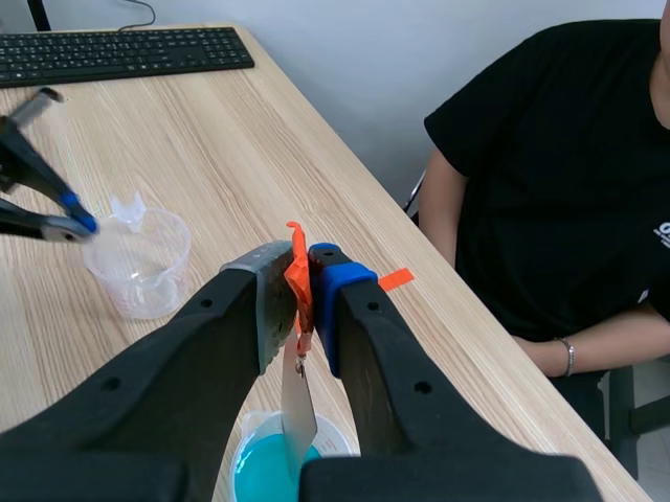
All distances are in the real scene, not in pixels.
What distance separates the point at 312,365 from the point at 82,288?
0.258m

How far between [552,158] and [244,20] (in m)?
0.638

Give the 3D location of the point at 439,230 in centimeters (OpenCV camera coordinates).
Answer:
(17.6, -3.3, 73.8)

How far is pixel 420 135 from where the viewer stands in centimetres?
98.6

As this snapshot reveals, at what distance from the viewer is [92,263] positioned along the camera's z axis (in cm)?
37.3

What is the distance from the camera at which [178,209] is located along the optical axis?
521mm

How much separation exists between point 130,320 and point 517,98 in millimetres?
631

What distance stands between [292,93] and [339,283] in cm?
69.9

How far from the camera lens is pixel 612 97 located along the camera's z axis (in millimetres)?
564

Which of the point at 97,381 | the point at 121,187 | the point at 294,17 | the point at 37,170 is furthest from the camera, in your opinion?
the point at 294,17

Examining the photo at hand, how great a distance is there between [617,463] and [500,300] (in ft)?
0.973

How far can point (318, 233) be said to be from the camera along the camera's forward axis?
551mm

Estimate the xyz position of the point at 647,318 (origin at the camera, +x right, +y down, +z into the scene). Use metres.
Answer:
(0.493, 0.112, 0.650)

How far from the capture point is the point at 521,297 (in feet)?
2.203

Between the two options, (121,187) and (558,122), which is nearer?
(121,187)

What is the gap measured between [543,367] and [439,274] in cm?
26.1

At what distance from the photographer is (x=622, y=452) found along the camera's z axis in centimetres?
114.8

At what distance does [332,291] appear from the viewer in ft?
0.334

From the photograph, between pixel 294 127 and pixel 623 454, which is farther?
pixel 623 454

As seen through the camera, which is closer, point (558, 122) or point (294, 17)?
point (558, 122)

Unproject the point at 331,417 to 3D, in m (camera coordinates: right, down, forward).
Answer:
(-0.010, 0.170, 0.410)

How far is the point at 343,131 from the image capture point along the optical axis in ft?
3.246

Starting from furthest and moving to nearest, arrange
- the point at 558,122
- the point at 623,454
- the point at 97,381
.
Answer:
the point at 623,454 → the point at 558,122 → the point at 97,381
